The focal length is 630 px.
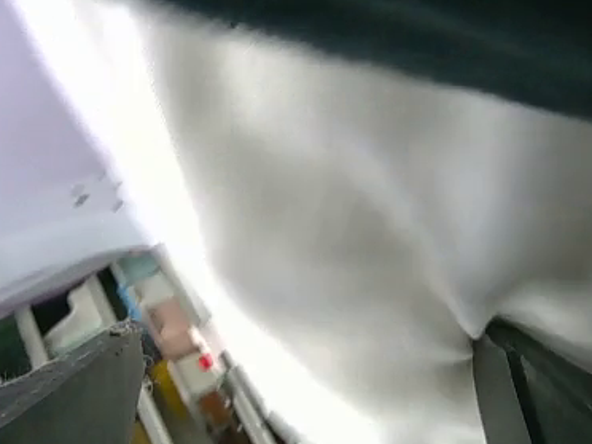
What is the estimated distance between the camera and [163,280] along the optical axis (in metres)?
2.883

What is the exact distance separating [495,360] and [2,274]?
0.441 m

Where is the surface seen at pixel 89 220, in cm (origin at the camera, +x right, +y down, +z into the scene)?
(-16.2, -0.1, 50.3)

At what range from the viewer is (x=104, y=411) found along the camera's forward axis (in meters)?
0.120

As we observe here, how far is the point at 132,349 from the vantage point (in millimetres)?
137

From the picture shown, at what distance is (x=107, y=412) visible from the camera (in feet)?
0.399

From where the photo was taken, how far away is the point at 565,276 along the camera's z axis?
0.113 metres

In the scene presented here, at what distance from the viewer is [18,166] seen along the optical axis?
78.5 centimetres

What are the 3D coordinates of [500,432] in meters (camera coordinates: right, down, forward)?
(0.041, 0.042, 0.121)

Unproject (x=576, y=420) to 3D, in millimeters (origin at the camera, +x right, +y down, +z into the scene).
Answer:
(39, 28, 83)

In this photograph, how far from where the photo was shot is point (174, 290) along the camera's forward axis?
285.1 cm

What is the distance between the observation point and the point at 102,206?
0.505m

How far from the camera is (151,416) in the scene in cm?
280.3

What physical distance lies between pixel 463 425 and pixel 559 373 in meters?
0.045
